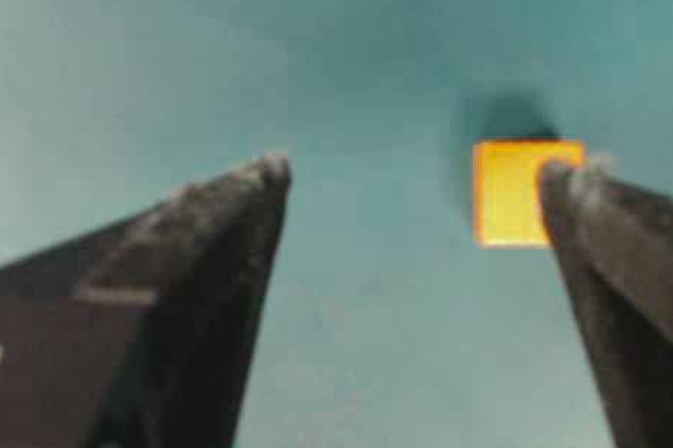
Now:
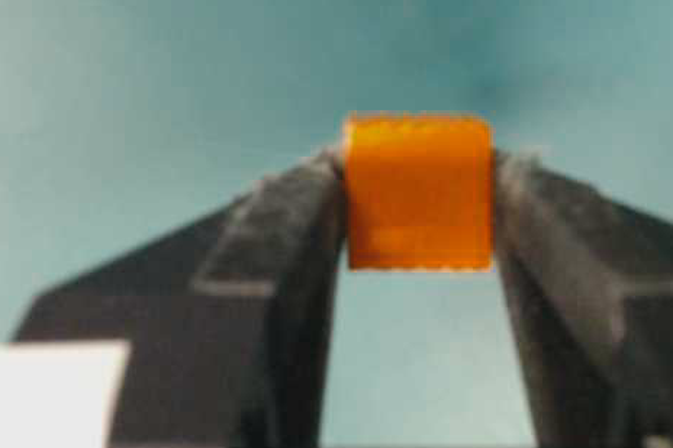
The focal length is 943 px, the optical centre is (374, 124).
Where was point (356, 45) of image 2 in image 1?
[499, 64]
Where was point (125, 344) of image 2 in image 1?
on the gripper
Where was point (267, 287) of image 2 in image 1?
on the gripper
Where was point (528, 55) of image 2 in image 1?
[645, 78]
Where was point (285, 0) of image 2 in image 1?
[442, 25]
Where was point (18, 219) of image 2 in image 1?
hidden
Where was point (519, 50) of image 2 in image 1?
[638, 73]
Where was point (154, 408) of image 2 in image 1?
on the gripper
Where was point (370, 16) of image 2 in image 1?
[513, 41]
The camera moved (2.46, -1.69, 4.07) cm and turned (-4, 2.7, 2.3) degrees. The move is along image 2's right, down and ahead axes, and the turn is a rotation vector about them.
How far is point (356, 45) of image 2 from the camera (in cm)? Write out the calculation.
In image 1: (499, 64)
Lens distortion: small
Corrected for the turn = (499, 64) rotated by (4, -2.7, -2.3) degrees = (451, -6)
Parallax in x = 451 − 356 = 95 px
Pixels from centre = 451 − 374 = 77 px
Depth = (focal length × move right − pixels from centre × move ahead) ÷ parallax = (943 × 2.46 − 77 × 4.07) ÷ 95 = (2319.78 − 313.39) ÷ 95 = 2006.39 ÷ 95 = 21.1 cm
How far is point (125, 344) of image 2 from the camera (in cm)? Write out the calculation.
In image 1: it moves with the camera, so can't triangulate
Depth by eye ≈ 8.1 cm
